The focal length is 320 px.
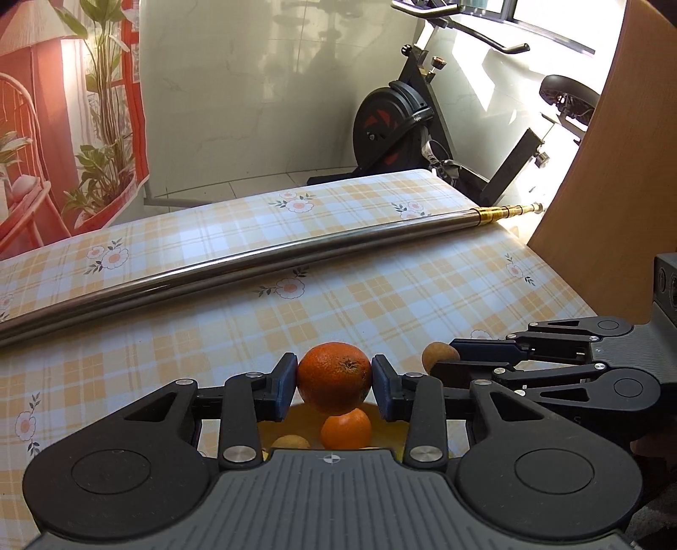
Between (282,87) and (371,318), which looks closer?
(371,318)

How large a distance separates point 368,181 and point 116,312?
430mm

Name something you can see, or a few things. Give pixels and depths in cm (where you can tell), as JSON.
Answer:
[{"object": "small brownish fruit", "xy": [290, 442]}, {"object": "exercise bike", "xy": [401, 122], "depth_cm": 107.5}, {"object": "smaller orange fruit", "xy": [345, 428], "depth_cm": 19.6}, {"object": "small brown fruit", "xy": [433, 354], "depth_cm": 20.7}, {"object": "table", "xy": [422, 296], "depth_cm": 33.7}, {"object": "yellow bowl", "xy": [387, 427]}]

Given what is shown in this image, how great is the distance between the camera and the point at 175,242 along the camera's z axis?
1.136 feet

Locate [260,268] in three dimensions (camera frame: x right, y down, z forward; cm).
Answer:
(-7.2, -1.9, 31.4)

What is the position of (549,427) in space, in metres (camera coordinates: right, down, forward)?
(0.054, 0.035, 0.060)

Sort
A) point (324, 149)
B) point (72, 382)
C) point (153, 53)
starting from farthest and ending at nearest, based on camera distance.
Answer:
point (324, 149)
point (153, 53)
point (72, 382)

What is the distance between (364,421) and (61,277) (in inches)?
14.45

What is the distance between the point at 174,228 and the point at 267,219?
0.123 metres

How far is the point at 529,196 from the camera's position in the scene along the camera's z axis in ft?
2.461

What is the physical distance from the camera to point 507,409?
0.079m

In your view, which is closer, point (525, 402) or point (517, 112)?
point (525, 402)

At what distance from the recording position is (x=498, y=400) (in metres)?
0.082

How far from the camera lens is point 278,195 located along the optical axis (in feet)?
1.471

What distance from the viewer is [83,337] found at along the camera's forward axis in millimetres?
232

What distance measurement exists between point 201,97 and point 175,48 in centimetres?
24.4

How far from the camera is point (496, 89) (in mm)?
941

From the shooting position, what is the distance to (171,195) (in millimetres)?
1197
